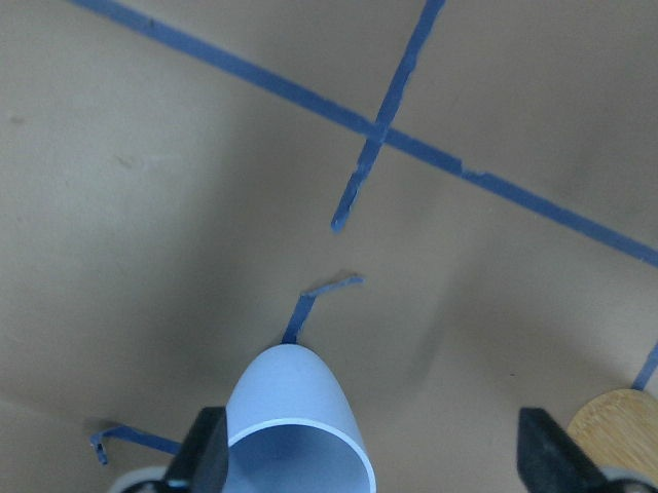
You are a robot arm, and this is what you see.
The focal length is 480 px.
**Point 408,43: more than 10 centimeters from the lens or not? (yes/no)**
yes

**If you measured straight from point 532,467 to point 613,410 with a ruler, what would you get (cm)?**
33.0

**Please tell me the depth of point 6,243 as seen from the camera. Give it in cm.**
33.8

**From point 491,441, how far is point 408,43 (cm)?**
33.0

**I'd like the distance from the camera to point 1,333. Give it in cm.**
35.0

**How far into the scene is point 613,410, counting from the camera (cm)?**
38.4

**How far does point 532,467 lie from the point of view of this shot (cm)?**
11.7

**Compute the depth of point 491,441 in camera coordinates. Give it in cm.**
40.8

